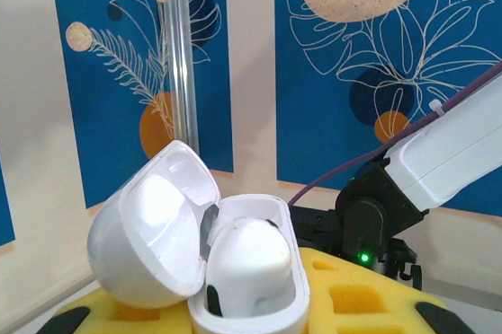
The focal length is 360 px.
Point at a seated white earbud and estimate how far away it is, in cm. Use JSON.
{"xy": [249, 267], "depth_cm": 5.8}
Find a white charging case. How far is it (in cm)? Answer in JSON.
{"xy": [153, 231], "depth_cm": 6.0}
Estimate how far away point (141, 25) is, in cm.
73.1
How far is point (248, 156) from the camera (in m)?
0.792
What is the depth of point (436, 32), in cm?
55.9
